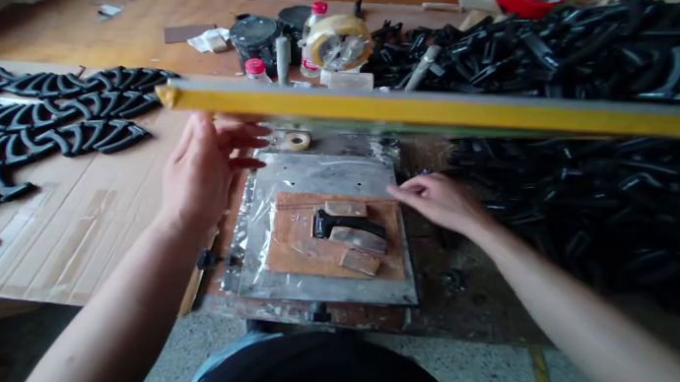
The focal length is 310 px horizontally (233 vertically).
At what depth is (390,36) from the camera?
0.899 meters

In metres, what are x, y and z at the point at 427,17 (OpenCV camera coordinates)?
(0.287, -0.762, 0.976)

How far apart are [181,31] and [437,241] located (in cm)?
104.5

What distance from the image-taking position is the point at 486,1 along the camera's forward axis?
76.0 cm

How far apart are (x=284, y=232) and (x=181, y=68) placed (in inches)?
26.25

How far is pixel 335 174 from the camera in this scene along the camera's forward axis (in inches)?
21.55

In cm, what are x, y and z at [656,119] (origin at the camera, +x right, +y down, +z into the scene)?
(13.9, -4.4, 15.7)

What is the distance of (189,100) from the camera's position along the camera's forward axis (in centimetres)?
13.2

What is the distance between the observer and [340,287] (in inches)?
18.14

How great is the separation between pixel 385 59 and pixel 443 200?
22.55 inches

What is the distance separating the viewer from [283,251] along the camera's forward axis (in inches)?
18.36

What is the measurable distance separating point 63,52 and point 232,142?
962mm

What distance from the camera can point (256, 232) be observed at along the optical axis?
1.570 ft

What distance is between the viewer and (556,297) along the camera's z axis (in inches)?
13.12

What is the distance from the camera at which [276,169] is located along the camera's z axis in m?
0.532

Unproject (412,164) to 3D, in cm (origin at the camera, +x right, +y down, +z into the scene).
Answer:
(14.5, -7.5, 66.8)

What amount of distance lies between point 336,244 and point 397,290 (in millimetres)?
113

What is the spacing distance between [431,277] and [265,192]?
0.324 meters
